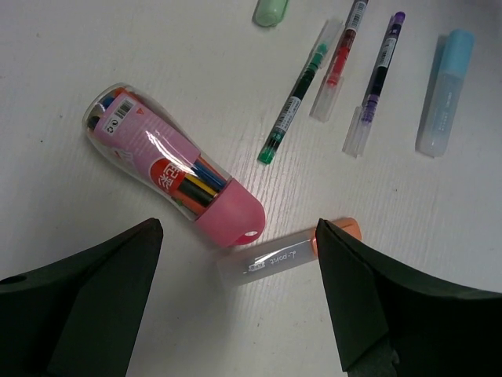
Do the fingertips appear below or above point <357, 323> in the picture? Above.
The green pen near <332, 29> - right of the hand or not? Yes.
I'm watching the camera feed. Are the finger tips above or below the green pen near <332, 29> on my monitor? Below.
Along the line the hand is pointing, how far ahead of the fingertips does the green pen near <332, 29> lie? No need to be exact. 19 cm.
